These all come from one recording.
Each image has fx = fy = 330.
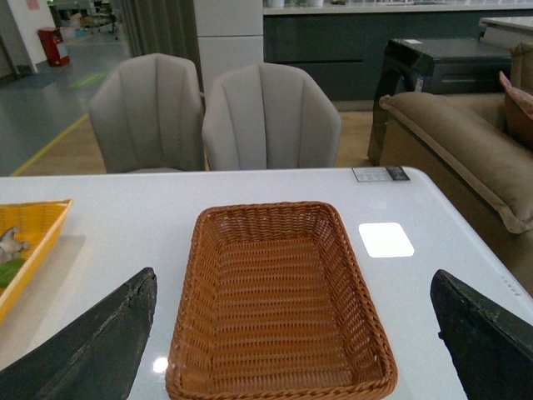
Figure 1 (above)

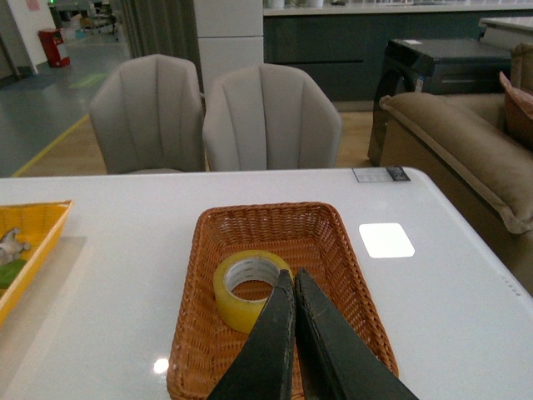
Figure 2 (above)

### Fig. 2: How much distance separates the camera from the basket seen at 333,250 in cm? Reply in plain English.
About 54.2 cm.

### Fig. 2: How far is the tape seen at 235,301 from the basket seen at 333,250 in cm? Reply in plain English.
The distance is about 19.5 cm.

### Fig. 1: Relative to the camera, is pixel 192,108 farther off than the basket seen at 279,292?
yep

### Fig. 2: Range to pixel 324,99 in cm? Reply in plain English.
Roughly 111.1 cm.

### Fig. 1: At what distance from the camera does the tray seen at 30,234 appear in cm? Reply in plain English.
Roughly 63.0 cm from the viewpoint.

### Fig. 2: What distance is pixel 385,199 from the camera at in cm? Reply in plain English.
About 76.3 cm.

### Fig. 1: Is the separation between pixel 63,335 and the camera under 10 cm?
yep

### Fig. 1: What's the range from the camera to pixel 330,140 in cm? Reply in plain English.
The camera is 110.2 cm from pixel 330,140.

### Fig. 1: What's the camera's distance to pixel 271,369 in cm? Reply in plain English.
40.7 cm from the camera.

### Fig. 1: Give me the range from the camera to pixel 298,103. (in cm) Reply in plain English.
The camera is 112.9 cm from pixel 298,103.

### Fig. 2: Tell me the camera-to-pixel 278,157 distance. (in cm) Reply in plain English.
Roughly 121.9 cm from the viewpoint.

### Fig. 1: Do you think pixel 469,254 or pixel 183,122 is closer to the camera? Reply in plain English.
Pixel 469,254 sits closer.

